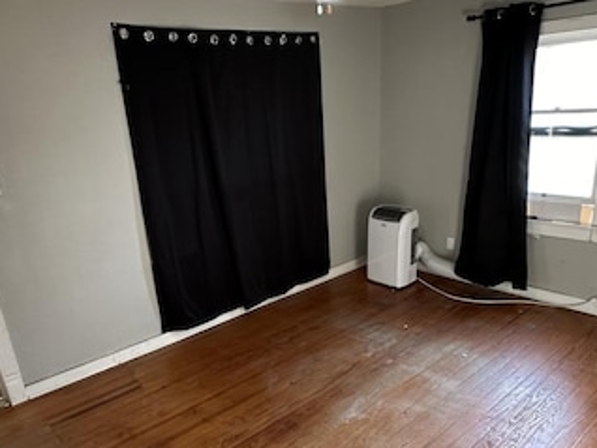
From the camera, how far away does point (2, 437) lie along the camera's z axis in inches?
90.2

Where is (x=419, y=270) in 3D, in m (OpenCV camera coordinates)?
(1.07, 0.45, 4.22)

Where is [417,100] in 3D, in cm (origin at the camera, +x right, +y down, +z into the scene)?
(96, -98, 403)

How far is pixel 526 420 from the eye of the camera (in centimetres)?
231

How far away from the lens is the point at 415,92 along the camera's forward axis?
403cm

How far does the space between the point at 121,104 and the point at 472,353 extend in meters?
2.63

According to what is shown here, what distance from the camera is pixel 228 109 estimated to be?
3.27m

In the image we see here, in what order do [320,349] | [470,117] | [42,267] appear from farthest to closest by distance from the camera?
1. [470,117]
2. [320,349]
3. [42,267]

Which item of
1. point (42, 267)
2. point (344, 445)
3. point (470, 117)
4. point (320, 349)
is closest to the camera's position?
point (344, 445)

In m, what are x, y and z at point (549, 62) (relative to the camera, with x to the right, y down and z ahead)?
(1.66, -1.04, 3.33)

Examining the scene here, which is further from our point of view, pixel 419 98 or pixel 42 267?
pixel 419 98

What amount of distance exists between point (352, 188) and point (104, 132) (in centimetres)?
222

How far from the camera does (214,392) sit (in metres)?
2.64

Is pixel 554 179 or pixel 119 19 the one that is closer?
pixel 119 19

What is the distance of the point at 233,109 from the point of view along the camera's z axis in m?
3.31

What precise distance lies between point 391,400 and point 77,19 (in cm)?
266

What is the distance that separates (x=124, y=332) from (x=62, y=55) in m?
1.67

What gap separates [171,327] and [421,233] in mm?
2324

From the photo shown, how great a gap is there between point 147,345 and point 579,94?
3.31 m

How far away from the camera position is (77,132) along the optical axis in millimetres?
2657

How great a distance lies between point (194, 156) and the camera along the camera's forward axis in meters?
3.15

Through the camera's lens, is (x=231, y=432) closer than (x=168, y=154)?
Yes

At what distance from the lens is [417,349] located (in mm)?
3005
